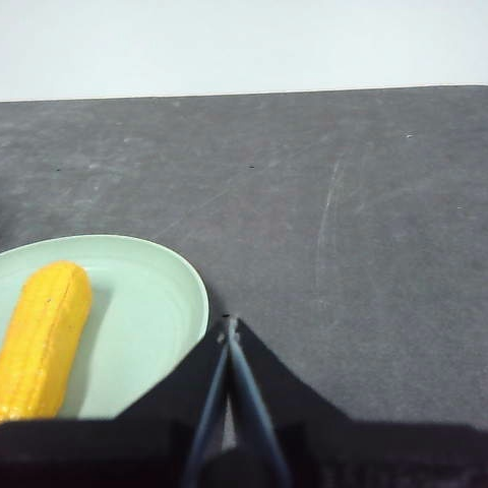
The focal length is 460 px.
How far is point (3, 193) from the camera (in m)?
0.49
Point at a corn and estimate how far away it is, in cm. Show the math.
Location: (39, 341)
Endpoints: (4, 337), (74, 357)
Size in pixels = sqrt((74 - 4)^2 + (357 - 337)^2) = 73 px
True size ≈ 3.9 cm
Distance = focal length * true size / size in pixels = 460 * 3.9 / 73 = 24.6 cm
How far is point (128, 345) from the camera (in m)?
0.29
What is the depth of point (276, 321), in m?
0.31
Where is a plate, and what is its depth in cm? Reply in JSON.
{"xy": [151, 295], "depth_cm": 32.7}
